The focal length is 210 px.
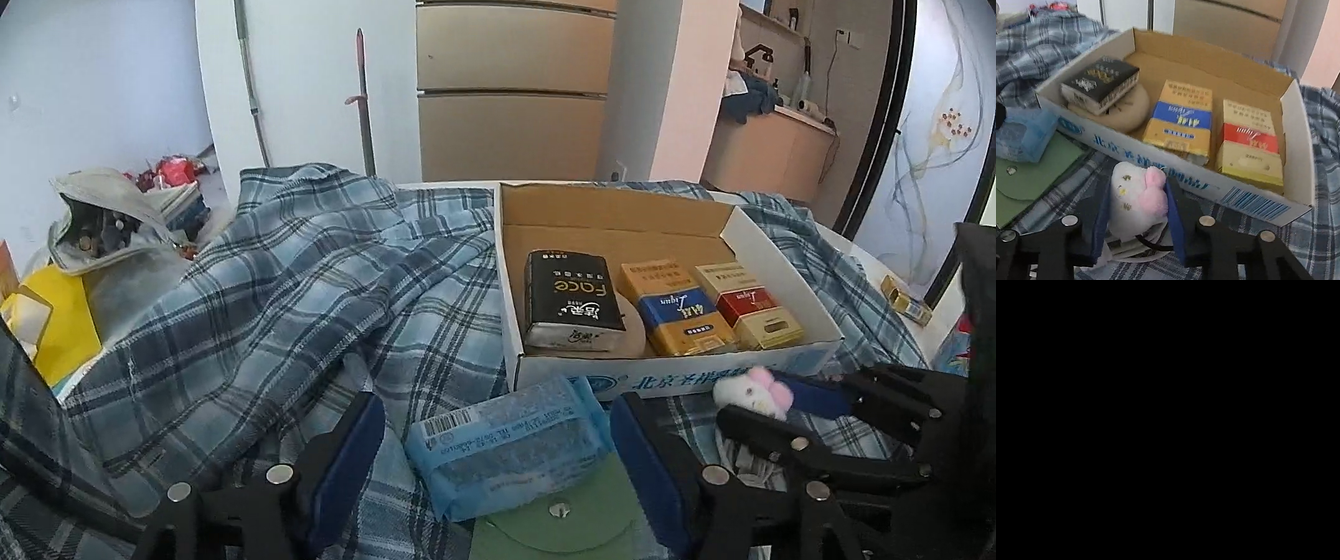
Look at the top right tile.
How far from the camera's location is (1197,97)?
20.3 cm

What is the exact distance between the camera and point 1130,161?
0.514ft

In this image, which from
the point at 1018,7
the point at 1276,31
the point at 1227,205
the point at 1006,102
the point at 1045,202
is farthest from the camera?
the point at 1018,7

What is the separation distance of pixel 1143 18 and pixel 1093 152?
5.059 feet

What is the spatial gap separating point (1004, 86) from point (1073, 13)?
0.227 m

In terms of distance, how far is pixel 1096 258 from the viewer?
6.7 centimetres

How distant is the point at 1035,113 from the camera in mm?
139

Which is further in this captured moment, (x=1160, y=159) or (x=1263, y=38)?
(x=1263, y=38)

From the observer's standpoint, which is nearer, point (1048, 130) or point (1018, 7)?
point (1048, 130)

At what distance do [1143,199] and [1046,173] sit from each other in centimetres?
8.7

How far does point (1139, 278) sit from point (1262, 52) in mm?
1054

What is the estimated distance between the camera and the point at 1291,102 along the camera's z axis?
0.722 feet

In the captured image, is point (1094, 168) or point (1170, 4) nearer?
point (1094, 168)

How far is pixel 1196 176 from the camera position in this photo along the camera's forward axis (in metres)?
0.136

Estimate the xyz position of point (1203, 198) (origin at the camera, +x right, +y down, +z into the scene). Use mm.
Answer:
(28, 46, 157)

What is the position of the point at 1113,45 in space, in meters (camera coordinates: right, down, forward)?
(-0.067, -0.120, 0.238)

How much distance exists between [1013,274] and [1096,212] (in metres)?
0.047

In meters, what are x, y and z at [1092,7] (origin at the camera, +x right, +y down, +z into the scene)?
(-0.588, -1.095, 1.374)

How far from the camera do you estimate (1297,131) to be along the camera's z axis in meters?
0.188

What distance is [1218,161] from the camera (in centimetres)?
16.1

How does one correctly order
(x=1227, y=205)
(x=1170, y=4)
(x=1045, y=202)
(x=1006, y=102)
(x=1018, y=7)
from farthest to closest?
(x=1018, y=7) > (x=1170, y=4) > (x=1006, y=102) > (x=1227, y=205) > (x=1045, y=202)

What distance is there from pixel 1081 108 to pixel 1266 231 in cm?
17.0

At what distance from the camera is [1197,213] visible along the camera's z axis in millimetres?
92
